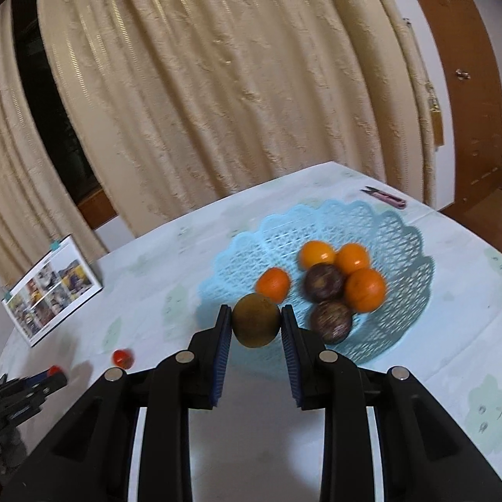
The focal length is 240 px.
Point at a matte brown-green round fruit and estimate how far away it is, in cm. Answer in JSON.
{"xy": [256, 325], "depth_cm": 11.2}
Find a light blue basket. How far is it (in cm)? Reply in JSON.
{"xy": [404, 239], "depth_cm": 19.6}
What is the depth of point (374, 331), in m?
0.170
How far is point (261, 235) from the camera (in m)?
0.289
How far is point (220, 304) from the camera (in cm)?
22.7
